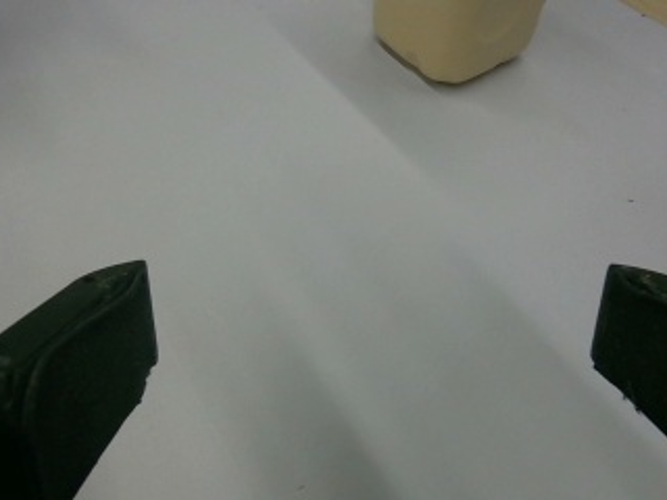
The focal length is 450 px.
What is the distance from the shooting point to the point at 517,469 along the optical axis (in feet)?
0.536

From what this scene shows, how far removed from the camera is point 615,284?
0.273 ft

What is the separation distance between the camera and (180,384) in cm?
17.8

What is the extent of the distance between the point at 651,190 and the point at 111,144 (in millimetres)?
289

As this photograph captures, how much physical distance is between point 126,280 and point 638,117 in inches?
11.58

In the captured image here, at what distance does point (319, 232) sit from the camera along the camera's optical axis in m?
0.218

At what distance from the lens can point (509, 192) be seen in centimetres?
23.2

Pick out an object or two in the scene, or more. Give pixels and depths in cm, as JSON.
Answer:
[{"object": "cup", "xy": [457, 36], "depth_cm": 23.8}]

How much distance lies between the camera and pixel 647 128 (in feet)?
0.845

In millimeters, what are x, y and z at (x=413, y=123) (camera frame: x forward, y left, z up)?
(258, -46, 72)

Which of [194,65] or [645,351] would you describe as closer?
[645,351]

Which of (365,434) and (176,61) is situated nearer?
(365,434)

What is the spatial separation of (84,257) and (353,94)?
0.171 m

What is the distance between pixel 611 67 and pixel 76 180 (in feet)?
1.069

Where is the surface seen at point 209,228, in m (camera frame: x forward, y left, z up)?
(0.218, 0.060, 0.011)

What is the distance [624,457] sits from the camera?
0.166 meters

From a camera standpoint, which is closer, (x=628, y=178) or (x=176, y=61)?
(x=628, y=178)

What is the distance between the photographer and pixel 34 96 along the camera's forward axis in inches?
10.49
